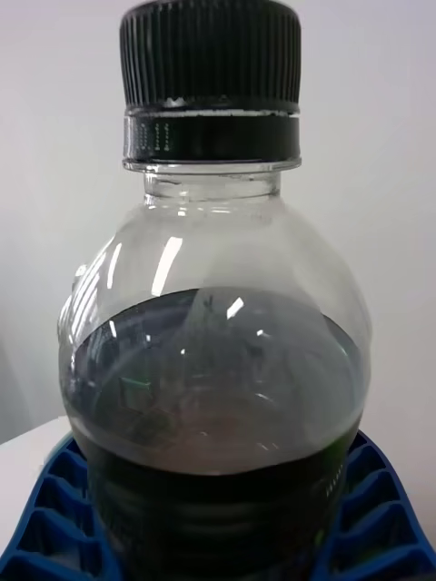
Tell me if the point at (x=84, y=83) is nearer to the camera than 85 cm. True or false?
true
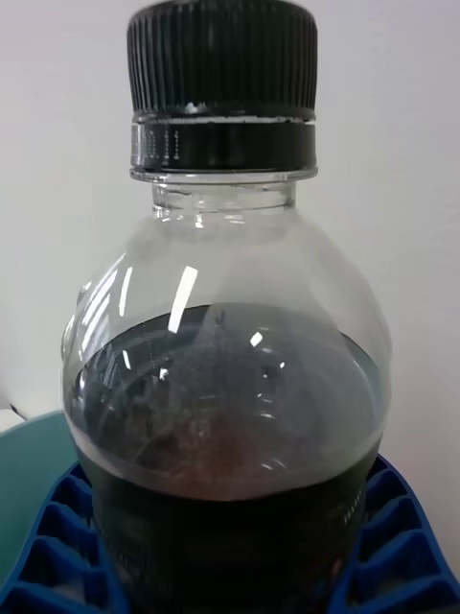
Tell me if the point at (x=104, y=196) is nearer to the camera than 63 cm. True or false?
true
